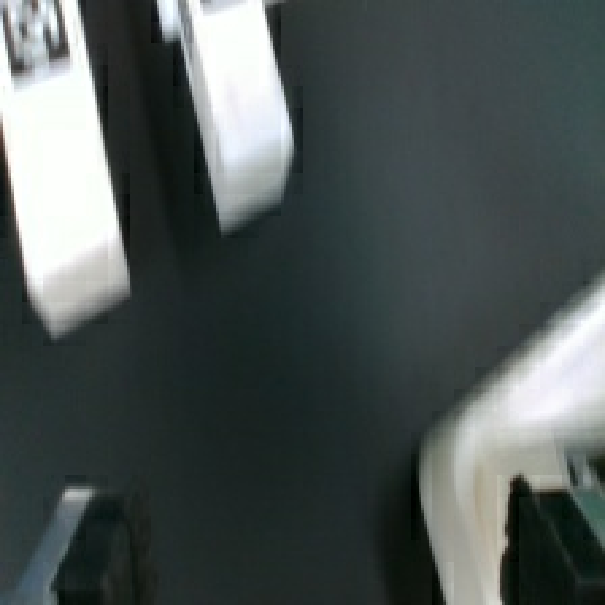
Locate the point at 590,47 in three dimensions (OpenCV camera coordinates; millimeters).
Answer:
(183, -91, 276)

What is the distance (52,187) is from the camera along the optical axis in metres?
0.152

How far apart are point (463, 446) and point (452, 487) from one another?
0.034 feet

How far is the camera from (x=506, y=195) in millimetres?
238

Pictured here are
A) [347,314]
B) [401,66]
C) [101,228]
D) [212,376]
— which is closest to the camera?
[101,228]

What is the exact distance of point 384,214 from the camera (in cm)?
21.6

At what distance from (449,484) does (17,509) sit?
166 mm

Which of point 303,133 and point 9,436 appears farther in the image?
point 303,133

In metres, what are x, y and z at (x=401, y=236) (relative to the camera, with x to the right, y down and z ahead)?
(0.048, -0.018, 0.216)

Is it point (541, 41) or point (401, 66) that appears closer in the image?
point (401, 66)

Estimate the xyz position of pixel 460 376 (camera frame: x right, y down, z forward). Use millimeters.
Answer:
(76, 22, 211)

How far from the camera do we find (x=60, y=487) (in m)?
0.161

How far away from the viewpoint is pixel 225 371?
7.20 inches

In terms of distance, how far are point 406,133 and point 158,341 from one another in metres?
0.139

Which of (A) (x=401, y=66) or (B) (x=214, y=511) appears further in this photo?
(A) (x=401, y=66)

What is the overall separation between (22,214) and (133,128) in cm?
5.4

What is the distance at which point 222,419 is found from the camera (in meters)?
0.179

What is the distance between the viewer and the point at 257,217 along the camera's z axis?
198mm

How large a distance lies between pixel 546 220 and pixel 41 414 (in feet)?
0.835

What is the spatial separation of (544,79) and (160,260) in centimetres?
23.0

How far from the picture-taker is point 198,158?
196 mm

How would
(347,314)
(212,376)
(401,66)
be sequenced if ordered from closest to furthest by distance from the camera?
(212,376) → (347,314) → (401,66)

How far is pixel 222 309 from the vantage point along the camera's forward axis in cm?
18.7
